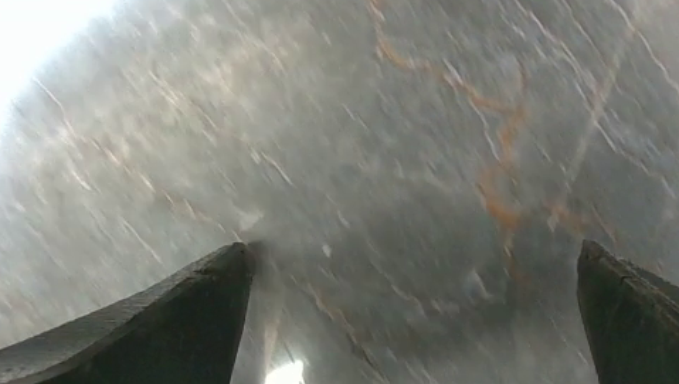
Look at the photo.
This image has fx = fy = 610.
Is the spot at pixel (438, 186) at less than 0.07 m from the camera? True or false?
False
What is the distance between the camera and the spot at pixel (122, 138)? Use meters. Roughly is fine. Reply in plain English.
It's about 0.16 m away.
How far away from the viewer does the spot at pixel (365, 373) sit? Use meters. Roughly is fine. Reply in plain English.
0.16 m.
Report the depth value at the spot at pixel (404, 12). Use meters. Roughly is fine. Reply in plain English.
The camera is 0.15 m from the spot at pixel (404, 12).
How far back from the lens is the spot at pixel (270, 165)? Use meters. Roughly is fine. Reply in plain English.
Approximately 0.16 m.
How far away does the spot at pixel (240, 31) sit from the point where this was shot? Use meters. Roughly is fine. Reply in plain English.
The spot at pixel (240, 31) sits about 0.16 m away.
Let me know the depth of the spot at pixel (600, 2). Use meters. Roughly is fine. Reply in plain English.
Somewhere near 0.15 m.
